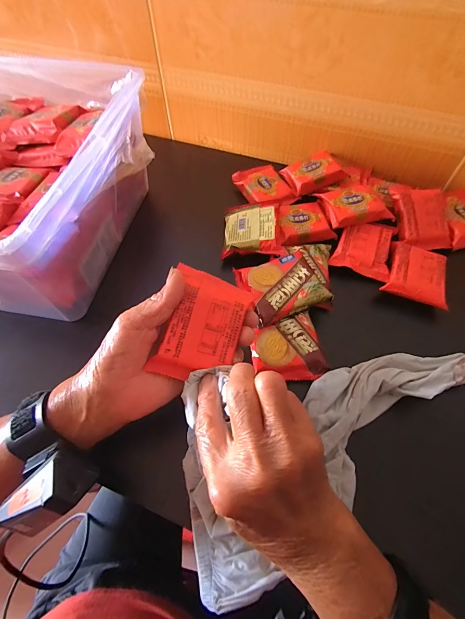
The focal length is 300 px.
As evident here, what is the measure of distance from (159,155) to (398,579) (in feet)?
2.037

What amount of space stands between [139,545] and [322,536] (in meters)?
0.378

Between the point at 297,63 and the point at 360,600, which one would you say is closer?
the point at 360,600

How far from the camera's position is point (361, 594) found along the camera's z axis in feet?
0.565

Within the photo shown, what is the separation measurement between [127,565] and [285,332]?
396 millimetres

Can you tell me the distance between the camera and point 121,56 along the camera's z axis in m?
0.458

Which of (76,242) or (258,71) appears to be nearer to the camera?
(76,242)

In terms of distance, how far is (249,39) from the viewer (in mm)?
384

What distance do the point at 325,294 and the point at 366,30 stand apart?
0.302 metres

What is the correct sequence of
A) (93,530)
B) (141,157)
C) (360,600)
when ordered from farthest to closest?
(93,530) > (141,157) > (360,600)

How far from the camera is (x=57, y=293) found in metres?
0.295

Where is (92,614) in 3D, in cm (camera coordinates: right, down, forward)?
(-14.2, 31.0, 30.7)

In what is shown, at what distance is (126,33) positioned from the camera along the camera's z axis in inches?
17.13

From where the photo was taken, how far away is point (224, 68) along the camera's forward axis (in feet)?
1.382

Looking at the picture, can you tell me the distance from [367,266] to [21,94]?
500 mm

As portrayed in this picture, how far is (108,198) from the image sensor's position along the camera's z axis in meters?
0.338

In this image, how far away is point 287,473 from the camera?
16.6 centimetres

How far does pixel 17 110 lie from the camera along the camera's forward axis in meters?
0.368

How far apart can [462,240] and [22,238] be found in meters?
0.472

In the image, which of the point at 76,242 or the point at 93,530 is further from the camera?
the point at 93,530

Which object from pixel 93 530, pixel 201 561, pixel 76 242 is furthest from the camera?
pixel 93 530

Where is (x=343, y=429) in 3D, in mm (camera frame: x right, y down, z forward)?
(95, 102, 258)

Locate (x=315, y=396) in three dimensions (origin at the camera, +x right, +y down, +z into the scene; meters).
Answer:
(0.078, 0.081, 0.283)
